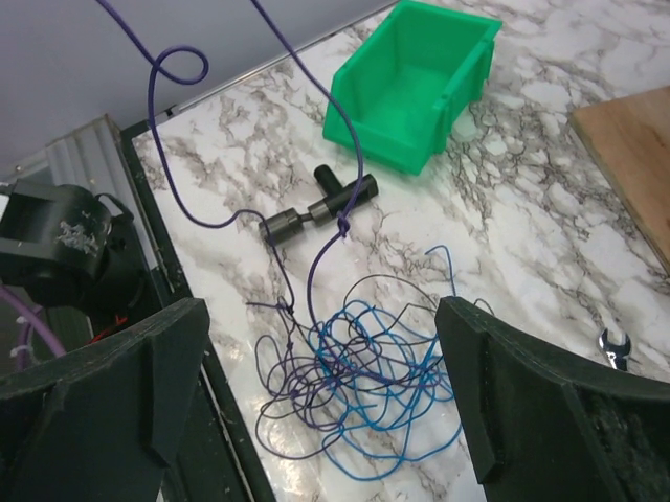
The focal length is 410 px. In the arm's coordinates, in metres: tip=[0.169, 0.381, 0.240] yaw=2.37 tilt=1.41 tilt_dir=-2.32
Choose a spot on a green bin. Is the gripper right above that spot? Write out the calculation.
Green bin: pixel (403, 89)
Where the gripper would land: (371, 412)
Offset right in the image ~ 0.060 m
Offset up in the image ~ 0.372 m
Image right, in the arm's axes = (cos(yaw), sin(yaw)) = (cos(2.37), sin(2.37)) = (-0.717, 0.697)
Image up, in the arm's axes = (-sin(yaw), cos(yaw)) = (-0.697, -0.717)
Move = offset right * image right + offset up * image up = 0.060 * (-0.717, 0.697) + 0.372 * (-0.697, -0.717) = (-0.302, -0.225) m
New position = tip + move = (0.169, 0.381) + (-0.302, -0.225) = (-0.133, 0.156) m
Length of the move = sqrt((-0.302)**2 + (-0.225)**2) = 0.377 m
Lined up (within 0.02 m)? 0.377 >= 0.02, so no
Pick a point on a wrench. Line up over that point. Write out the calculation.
Wrench: pixel (618, 355)
Where the gripper would land: (371, 412)
Offset right in the image ~ 0.202 m
Offset up in the image ~ 0.036 m
Image right, in the arm's axes = (cos(yaw), sin(yaw)) = (cos(2.37), sin(2.37)) = (-0.717, 0.697)
Image up, in the arm's axes = (-sin(yaw), cos(yaw)) = (-0.697, -0.717)
Move = offset right * image right + offset up * image up = 0.202 * (-0.717, 0.697) + 0.036 * (-0.697, -0.717) = (-0.170, 0.115) m
New position = tip + move = (0.169, 0.381) + (-0.170, 0.115) = (-0.001, 0.496) m
Length of the move = sqrt((-0.170)**2 + 0.115**2) = 0.205 m
Lined up before the move (within 0.02 m)? 0.205 >= 0.02, so no
